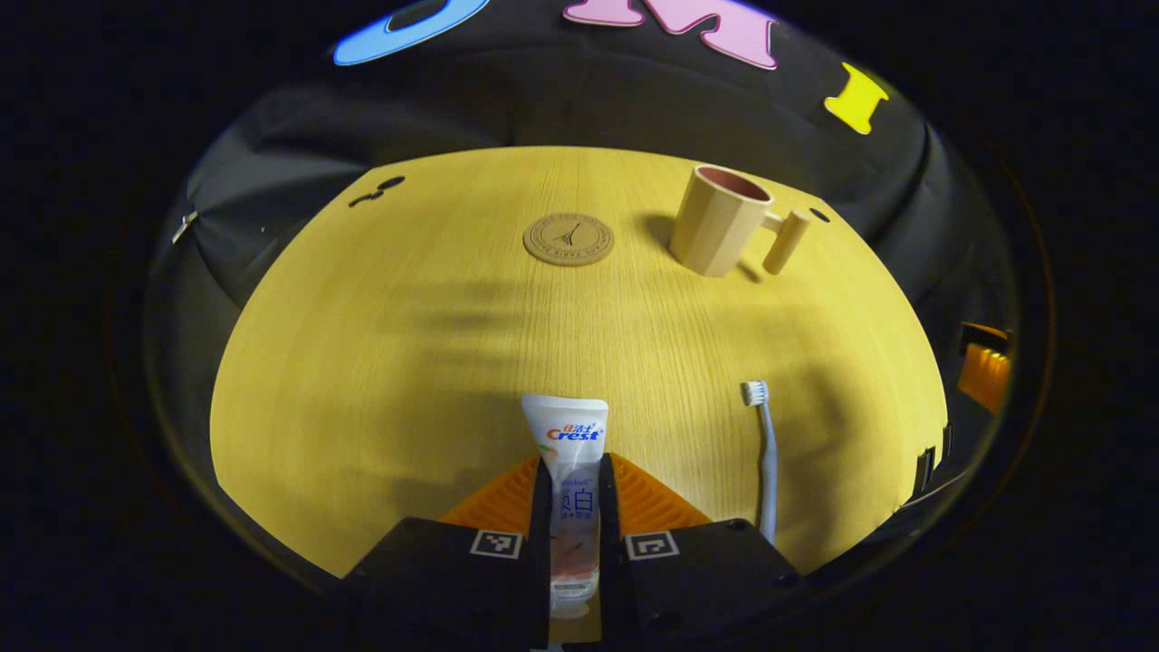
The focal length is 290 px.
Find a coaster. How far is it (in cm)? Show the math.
Pixel: (569, 238)
Endpoints: (523, 239), (613, 239)
Size in pixels = 613 - 523 = 90 px
Physical size ≈ 9.5 cm
Distance = focal length × physical size / size in pixels = 290 × 9.5 / 90 = 30.6 cm
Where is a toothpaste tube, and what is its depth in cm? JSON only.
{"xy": [565, 419], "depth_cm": 12.1}
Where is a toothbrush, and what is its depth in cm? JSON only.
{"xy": [754, 390], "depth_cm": 20.0}
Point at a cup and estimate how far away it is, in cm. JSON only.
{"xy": [726, 205], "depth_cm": 19.8}
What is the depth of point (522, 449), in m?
0.172
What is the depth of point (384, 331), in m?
0.210
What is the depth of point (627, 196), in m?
0.362
